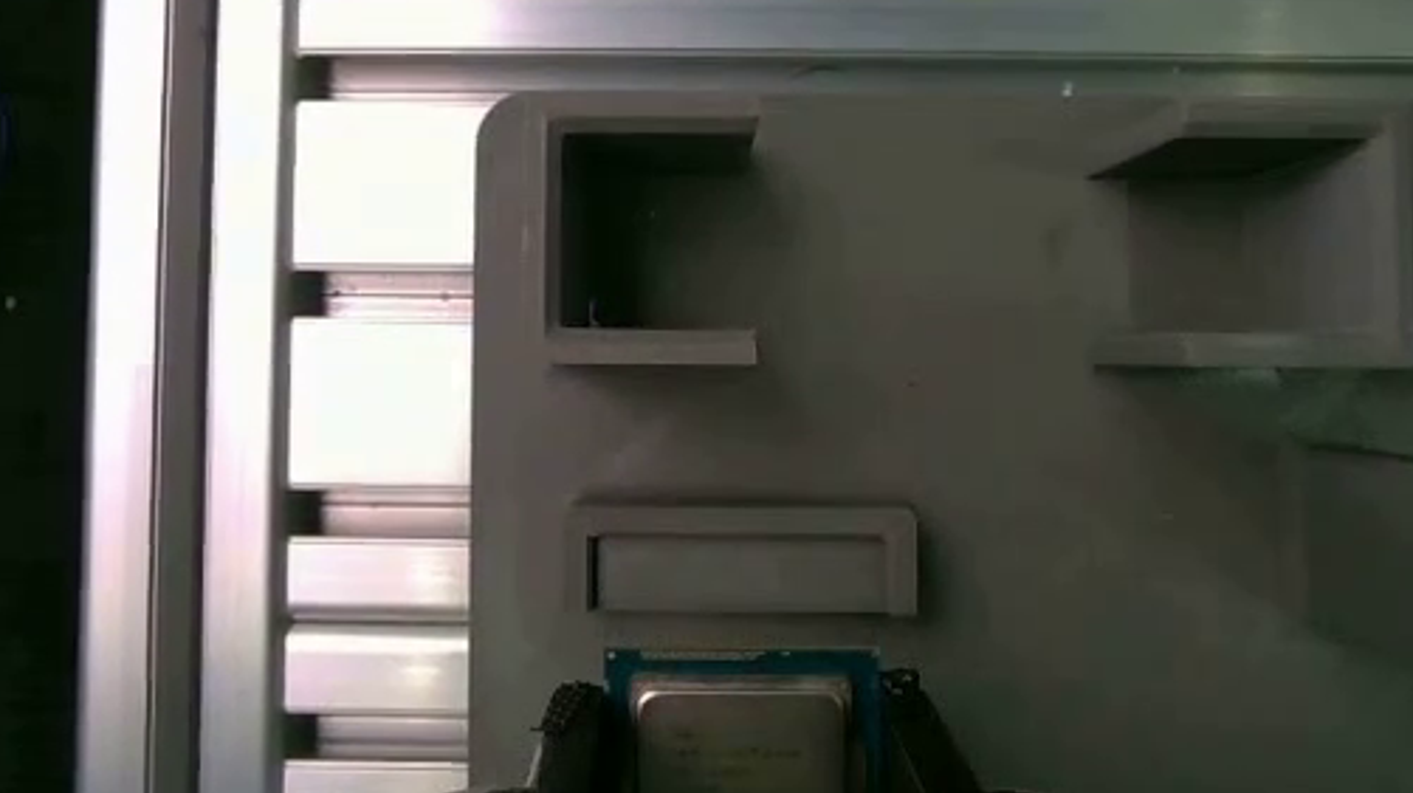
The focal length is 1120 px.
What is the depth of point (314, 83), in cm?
20.9
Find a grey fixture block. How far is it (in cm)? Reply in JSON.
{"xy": [1270, 224], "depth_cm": 18.4}
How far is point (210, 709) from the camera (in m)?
0.202
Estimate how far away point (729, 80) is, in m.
0.206
